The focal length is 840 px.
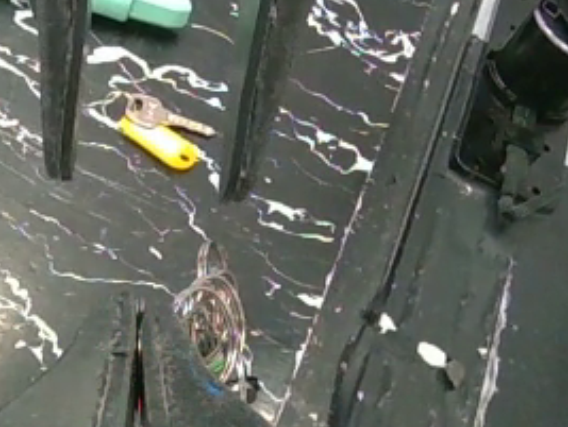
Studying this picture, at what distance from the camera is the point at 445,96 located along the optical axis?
22.80 inches

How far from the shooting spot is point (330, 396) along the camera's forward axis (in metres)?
0.43

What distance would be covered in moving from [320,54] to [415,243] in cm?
14.3

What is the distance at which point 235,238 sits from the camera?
454mm

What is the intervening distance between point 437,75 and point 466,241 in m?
0.13

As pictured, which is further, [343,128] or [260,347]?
[343,128]

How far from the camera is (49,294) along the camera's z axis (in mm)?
398

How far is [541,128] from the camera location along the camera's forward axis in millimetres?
579

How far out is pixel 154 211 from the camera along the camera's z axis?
1.461ft

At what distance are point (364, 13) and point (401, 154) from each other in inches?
4.68

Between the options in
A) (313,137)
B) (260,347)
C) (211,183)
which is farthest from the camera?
(313,137)

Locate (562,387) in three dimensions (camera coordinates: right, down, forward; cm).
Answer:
(14.8, 9.4, 47.8)

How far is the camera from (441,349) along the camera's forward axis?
46.7cm

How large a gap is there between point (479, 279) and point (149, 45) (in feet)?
0.79

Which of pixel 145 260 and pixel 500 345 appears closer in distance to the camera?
pixel 145 260

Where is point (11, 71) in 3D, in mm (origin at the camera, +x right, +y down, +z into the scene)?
(-156, -82, 461)

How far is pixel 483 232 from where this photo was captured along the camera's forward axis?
1.718 ft

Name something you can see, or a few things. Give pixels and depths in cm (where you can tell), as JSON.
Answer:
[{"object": "coil", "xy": [213, 326]}, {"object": "yellow key", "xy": [160, 139], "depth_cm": 46.8}]
